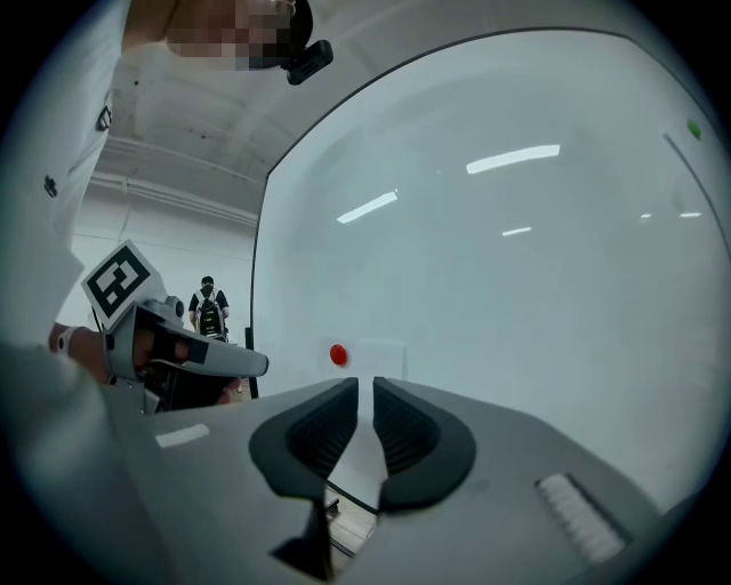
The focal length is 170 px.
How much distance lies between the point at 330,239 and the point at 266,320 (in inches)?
10.76

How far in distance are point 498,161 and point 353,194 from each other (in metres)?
0.19

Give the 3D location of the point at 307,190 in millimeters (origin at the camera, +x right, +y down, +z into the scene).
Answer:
(-122, -213, 325)

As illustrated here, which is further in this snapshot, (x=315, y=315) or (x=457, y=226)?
(x=315, y=315)

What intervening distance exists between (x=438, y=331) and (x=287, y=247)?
334mm

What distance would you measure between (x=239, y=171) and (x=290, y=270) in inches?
140.77

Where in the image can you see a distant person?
(207, 310)

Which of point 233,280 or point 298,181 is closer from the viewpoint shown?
point 298,181

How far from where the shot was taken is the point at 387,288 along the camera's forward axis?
7.73 inches

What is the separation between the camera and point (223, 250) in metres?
2.54

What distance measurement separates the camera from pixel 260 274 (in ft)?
1.42

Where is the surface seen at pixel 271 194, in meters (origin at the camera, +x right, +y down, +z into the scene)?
(-0.295, -0.301, 0.461)

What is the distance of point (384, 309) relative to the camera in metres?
0.20

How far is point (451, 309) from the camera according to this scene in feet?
0.50

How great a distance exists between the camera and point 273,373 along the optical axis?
36.2cm

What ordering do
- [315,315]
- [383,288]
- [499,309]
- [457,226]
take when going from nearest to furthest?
1. [499,309]
2. [457,226]
3. [383,288]
4. [315,315]

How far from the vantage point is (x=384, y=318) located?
0.644 feet

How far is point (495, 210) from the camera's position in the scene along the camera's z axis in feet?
0.43
